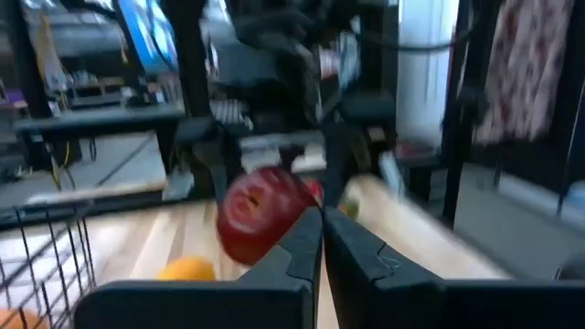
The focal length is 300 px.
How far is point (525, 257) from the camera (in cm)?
169.8
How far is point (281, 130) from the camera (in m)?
0.25
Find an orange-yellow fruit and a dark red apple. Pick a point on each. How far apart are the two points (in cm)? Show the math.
Orange-yellow fruit: at (189, 269), depth ≈ 31.9 cm
Dark red apple: at (269, 197), depth ≈ 19.8 cm
Gap across the image ≈ 13.2 cm
Depth gap = 31.9 - 19.8 = 12.1 cm
Distance = √(gap across the image² + depth gap²) = √(13.2² + 12.1²) = 17.9 cm
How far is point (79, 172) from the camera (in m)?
3.27
